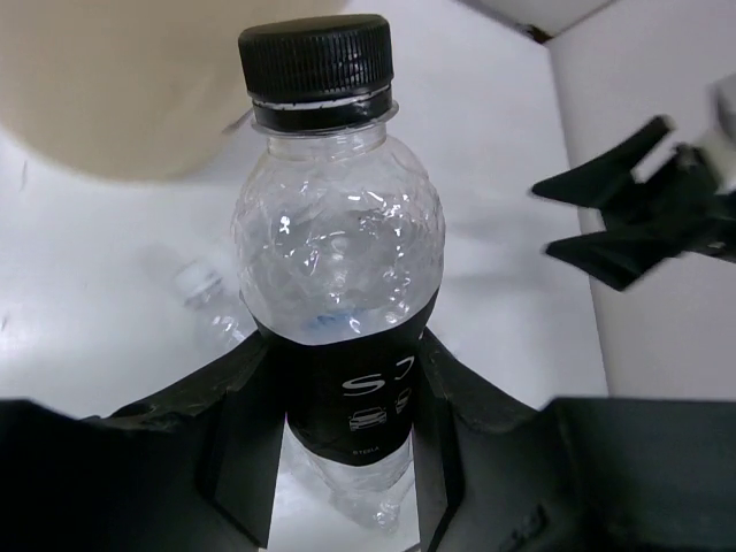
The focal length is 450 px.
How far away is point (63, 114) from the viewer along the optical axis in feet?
0.857

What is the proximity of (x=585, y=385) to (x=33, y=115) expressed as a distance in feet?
2.573

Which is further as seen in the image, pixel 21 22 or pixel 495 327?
pixel 495 327

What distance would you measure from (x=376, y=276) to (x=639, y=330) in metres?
0.792

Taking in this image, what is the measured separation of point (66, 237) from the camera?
32.4 centimetres

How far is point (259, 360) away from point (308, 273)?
24mm

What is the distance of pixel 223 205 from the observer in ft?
1.324

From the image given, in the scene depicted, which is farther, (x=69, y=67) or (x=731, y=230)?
(x=731, y=230)

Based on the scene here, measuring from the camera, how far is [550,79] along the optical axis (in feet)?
2.766

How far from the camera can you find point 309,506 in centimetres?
9.9

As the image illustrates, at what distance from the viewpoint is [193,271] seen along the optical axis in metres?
0.335

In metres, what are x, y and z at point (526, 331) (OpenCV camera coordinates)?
(0.232, 0.075, 0.661)

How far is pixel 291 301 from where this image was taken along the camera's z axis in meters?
0.099

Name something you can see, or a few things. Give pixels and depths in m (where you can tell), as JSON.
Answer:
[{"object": "cream bin", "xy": [114, 82], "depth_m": 0.231}, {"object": "clear bottle", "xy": [339, 240]}]

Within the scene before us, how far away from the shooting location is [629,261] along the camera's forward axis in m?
0.375

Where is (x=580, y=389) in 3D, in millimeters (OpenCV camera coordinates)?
(344, 177, 728)

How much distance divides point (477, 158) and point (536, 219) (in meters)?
0.156
